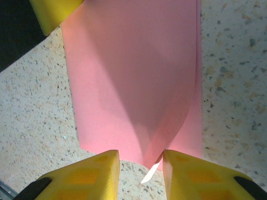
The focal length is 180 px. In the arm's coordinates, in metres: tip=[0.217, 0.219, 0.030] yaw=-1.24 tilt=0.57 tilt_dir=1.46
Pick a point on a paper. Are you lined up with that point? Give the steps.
Paper: pixel (133, 72)
Going straight down, the gripper lands at: (158, 140)
Gap right in the image ≈ -0.016 m
Gap up in the image ≈ 0.043 m
Image right, in the arm's axes = (cos(yaw), sin(yaw)) = (cos(-1.24), sin(-1.24)) = (0.325, -0.946)
Image up, in the arm's axes = (-sin(yaw), cos(yaw)) = (0.946, 0.325)
Move = gap right · image right + gap up · image up = -0.016 · (0.325, -0.946) + 0.043 · (0.946, 0.325) = (0.035, 0.029) m
Goal = tip + move = (0.217, 0.219) + (0.035, 0.029) = (0.252, 0.248) m
Length of the move = √(0.035² + 0.029²) = 0.045 m
Lined up (within 0.02 m)? 0.045 ≥ 0.02, so no
